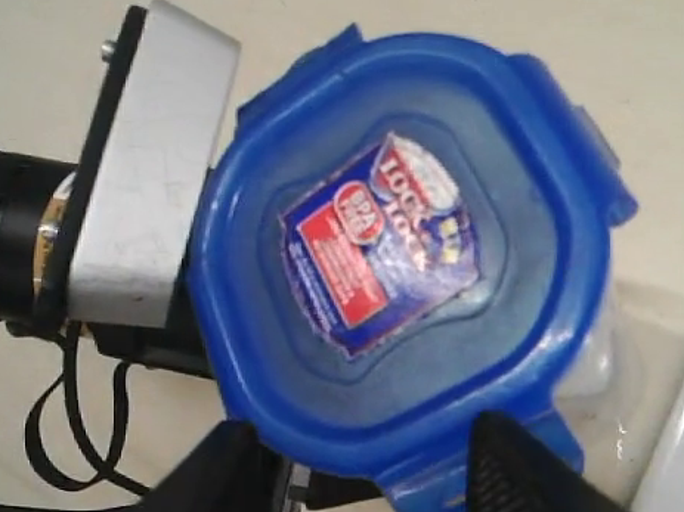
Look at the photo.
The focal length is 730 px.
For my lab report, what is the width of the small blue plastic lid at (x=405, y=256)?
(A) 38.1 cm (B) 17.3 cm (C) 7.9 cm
(C)

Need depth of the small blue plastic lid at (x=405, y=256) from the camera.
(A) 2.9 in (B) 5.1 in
(B)

